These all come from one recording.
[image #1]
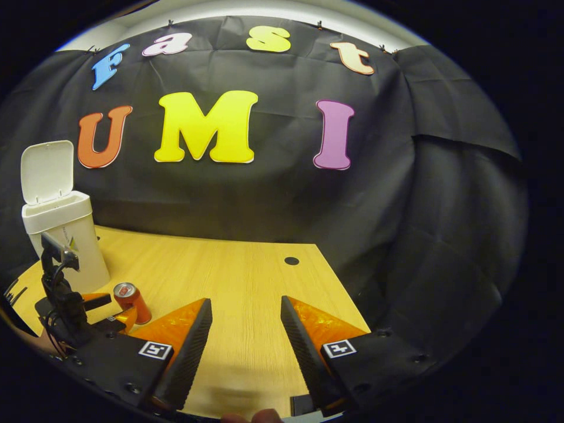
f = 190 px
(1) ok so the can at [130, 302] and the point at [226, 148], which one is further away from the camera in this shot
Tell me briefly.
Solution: The point at [226, 148] is further away.
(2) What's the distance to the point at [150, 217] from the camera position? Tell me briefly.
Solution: 24 inches from the camera.
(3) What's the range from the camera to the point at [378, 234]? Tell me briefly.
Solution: 30 inches, roughly.
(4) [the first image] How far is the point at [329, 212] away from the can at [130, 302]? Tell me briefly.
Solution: About 29 inches.
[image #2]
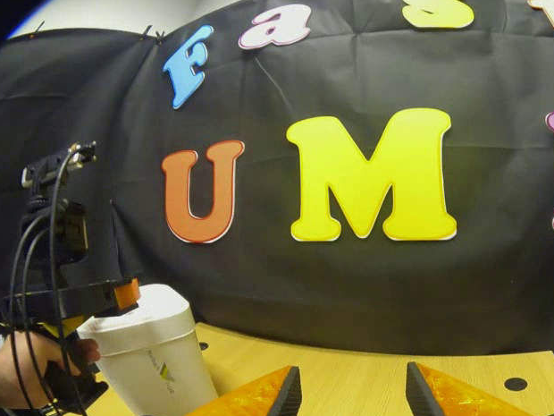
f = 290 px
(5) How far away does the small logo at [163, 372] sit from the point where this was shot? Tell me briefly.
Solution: That's 14 inches.
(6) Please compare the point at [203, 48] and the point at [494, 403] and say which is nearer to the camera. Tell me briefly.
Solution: The point at [494, 403], by the look of it.
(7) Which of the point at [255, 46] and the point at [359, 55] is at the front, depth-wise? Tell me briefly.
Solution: The point at [359, 55] is closest.
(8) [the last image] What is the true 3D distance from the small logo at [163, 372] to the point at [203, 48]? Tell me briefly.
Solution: Close to 39 inches.
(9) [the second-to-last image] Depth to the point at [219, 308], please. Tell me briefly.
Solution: About 15 inches from the camera.
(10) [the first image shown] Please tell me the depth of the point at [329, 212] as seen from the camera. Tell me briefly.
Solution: 29 inches, roughly.
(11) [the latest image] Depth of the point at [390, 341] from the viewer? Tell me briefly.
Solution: Somewhere near 23 inches.
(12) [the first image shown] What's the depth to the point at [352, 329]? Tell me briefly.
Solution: About 3 inches from the camera.
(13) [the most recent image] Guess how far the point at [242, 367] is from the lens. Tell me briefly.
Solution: The camera is 24 inches from the point at [242, 367].
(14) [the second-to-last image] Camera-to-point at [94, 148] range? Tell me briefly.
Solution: Its depth is about 17 inches.
